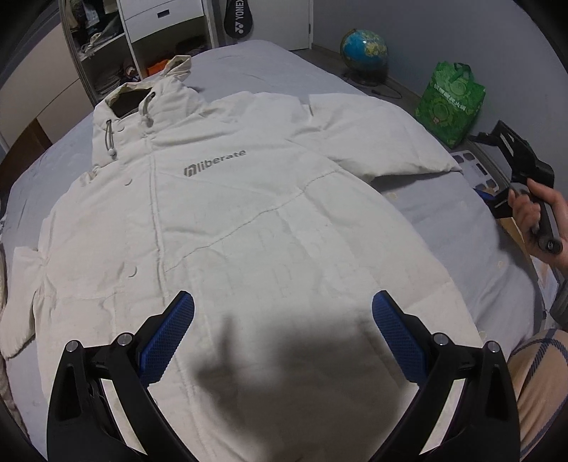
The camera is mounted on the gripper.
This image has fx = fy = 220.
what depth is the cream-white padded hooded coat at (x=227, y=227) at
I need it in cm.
I'd estimate 21.3 cm.

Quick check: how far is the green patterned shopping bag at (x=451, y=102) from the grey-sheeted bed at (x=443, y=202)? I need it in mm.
Just about 966 mm.

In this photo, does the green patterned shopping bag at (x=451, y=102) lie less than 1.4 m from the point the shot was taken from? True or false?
true

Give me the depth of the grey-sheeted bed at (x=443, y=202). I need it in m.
Close to 0.245 m.

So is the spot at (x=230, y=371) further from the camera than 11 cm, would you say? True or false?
true

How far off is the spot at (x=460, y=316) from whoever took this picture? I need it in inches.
5.6 in from the camera.

